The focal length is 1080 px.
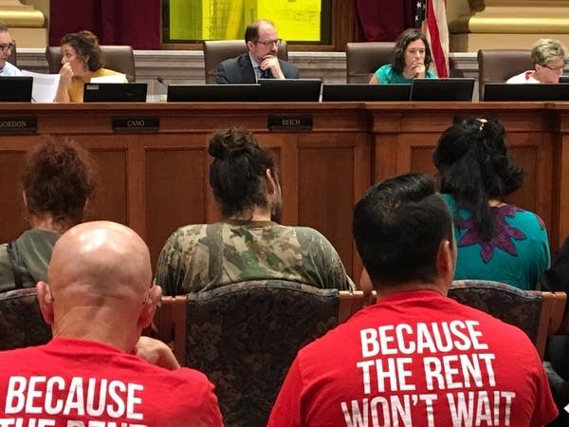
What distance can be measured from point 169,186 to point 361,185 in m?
0.86

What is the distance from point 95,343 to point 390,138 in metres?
3.24

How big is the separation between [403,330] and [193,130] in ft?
9.97

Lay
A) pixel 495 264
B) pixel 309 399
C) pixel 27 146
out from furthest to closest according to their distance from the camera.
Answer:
pixel 27 146 → pixel 495 264 → pixel 309 399

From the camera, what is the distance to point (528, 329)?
8.53ft

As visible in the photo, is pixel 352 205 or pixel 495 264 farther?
pixel 352 205

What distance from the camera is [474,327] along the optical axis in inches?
70.9

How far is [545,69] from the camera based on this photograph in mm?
6395

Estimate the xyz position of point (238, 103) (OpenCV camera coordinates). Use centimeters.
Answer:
(-20, -48, 473)

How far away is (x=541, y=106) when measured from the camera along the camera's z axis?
16.0 ft

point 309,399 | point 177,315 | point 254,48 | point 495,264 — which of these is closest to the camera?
point 309,399

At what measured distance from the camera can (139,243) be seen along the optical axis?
1765 mm

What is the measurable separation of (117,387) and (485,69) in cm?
555

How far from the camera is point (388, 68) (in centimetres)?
648

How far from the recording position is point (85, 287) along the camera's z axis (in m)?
1.70

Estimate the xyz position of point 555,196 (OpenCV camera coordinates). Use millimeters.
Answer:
(1210, -74, 4828)

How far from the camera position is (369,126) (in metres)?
4.84

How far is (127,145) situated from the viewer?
4.61 m

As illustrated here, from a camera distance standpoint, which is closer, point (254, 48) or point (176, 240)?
point (176, 240)

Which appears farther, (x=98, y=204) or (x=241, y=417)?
(x=98, y=204)

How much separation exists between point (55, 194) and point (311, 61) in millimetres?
5375

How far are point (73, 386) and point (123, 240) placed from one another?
0.85 ft

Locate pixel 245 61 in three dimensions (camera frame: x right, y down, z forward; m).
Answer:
(-0.24, -0.91, 6.49)
